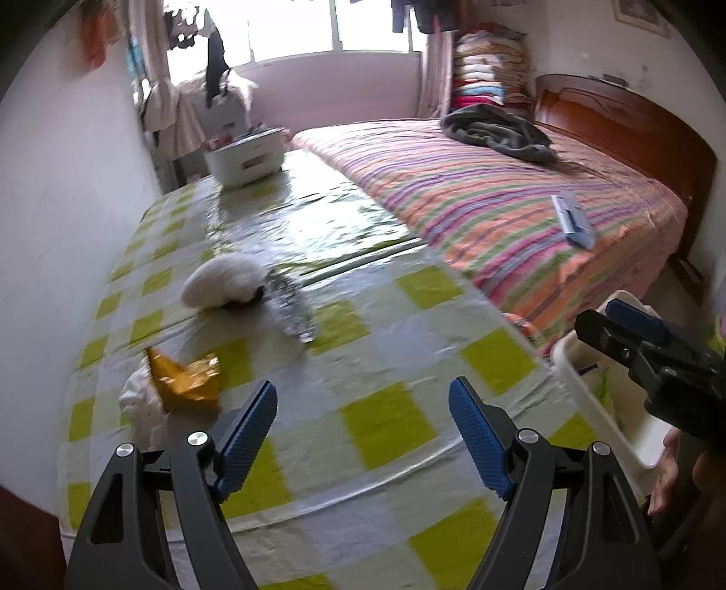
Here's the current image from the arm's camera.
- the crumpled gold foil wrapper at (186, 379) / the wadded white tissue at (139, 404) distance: 0.055 m
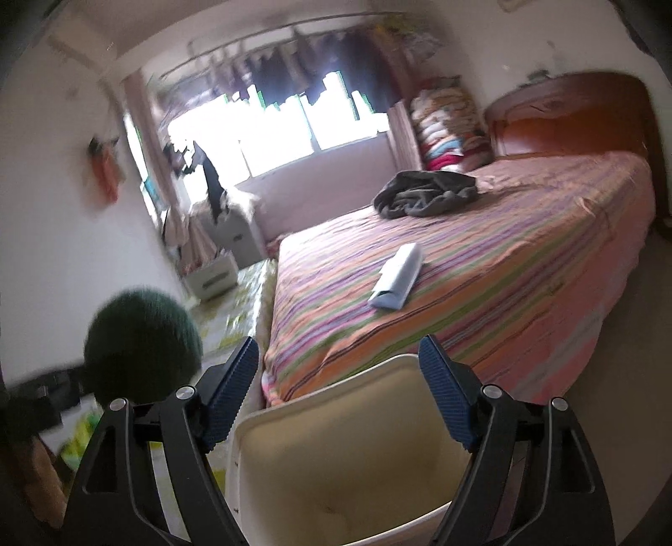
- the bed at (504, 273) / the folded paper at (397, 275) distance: 0.177 m
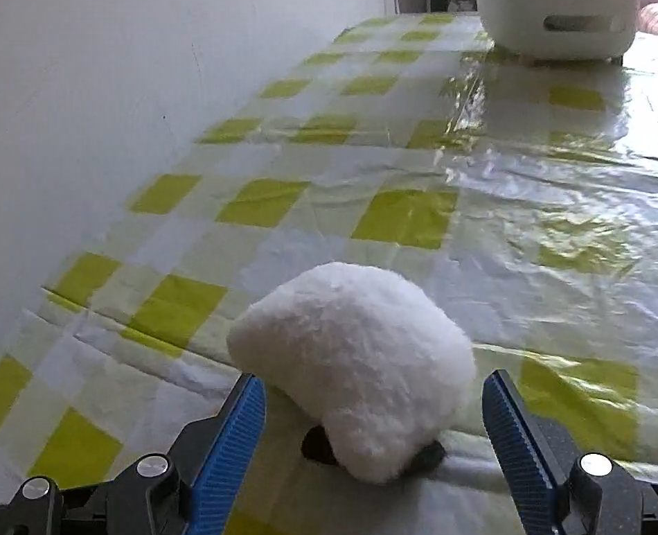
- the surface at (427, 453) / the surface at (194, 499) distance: 0.102 m
